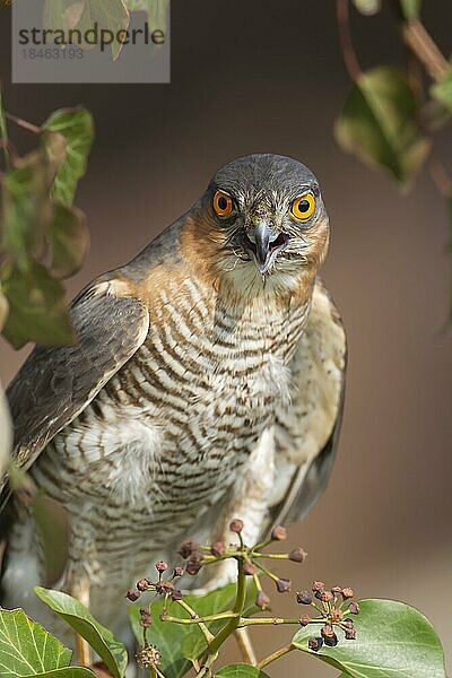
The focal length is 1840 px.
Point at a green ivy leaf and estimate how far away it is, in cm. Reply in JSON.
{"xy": [383, 123], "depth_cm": 57.3}
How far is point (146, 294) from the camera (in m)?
1.04
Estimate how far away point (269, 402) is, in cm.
108.1
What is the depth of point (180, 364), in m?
1.02
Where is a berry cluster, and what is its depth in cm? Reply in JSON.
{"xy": [234, 618], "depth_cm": 73.8}
